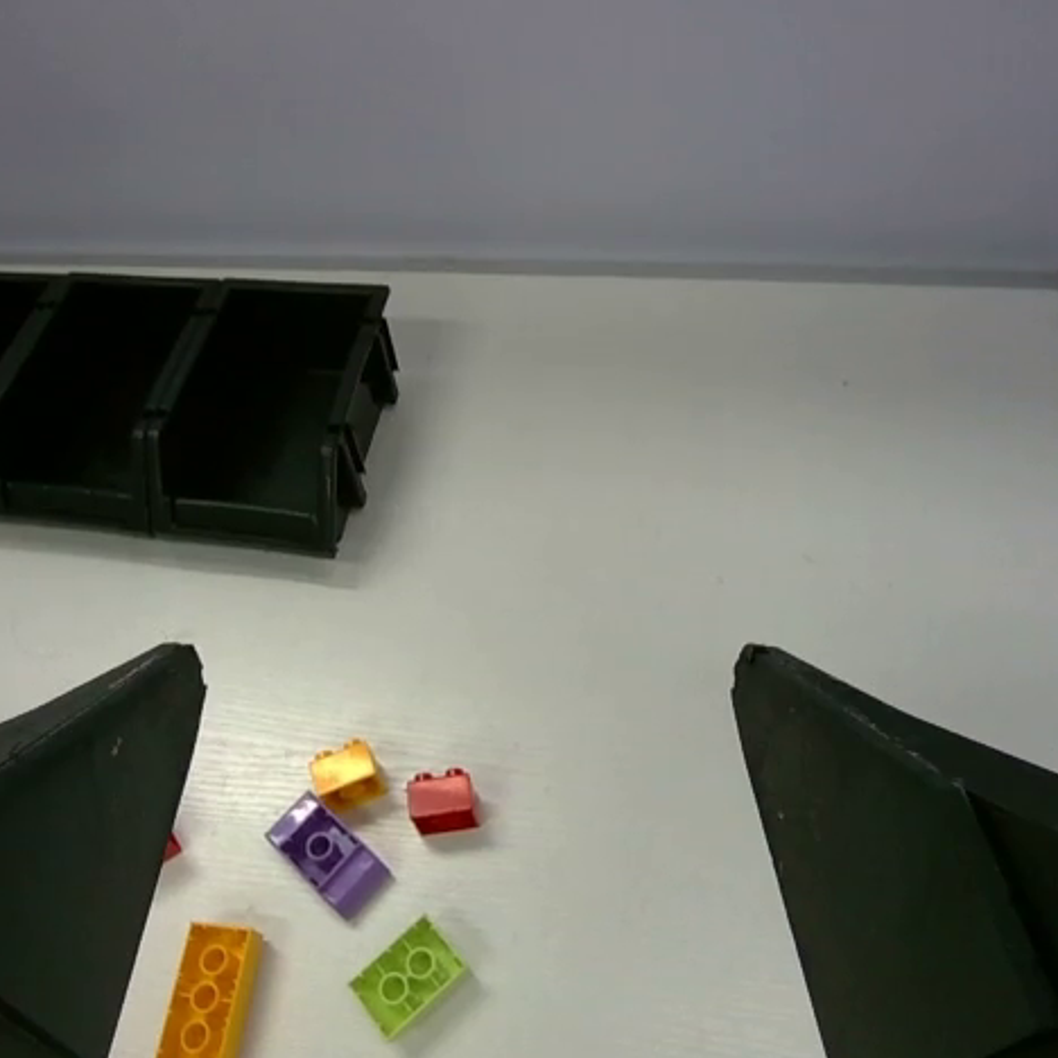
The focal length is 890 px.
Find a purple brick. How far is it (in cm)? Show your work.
Position in the image: (326, 853)
Edges: (285, 813), (368, 896)
Span in the image = sqrt((368 - 285)^2 + (896 - 813)^2) = 117 px
Physical span: about 5.9 cm
Distance from the camera = focal length * physical span / span in the image = 890 * 5.9 / 117 = 44.9 cm
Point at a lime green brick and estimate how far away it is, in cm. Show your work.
Position in the image: (417, 970)
Edges: (368, 1014), (446, 943)
Span in the image = sqrt((446 - 368)^2 + (1014 - 943)^2) = 105 px
Physical span: about 4.6 cm
Distance from the camera = focal length * physical span / span in the image = 890 * 4.6 / 105 = 39.0 cm
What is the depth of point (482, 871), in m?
0.445
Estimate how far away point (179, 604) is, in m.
0.558
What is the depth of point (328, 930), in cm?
43.8
